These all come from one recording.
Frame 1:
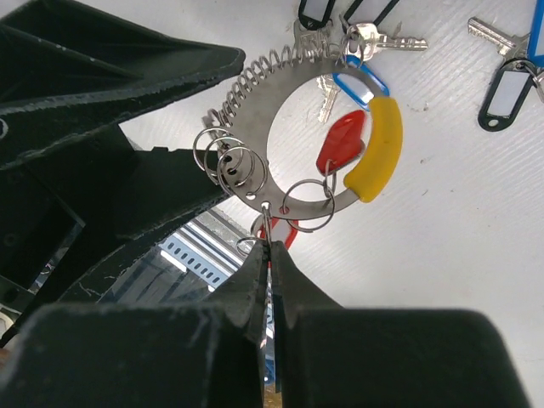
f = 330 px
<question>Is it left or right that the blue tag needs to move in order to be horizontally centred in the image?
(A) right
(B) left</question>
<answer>B</answer>
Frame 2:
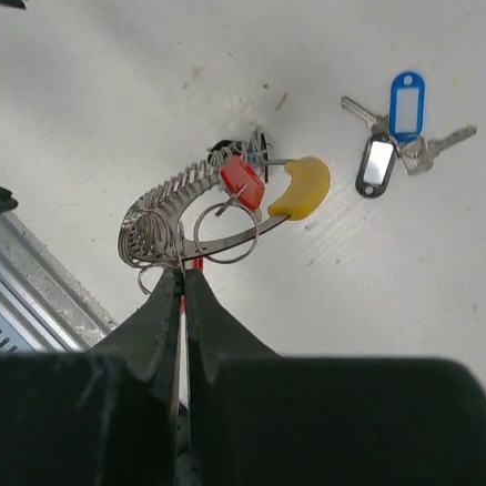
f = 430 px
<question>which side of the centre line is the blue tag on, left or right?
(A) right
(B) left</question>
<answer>A</answer>
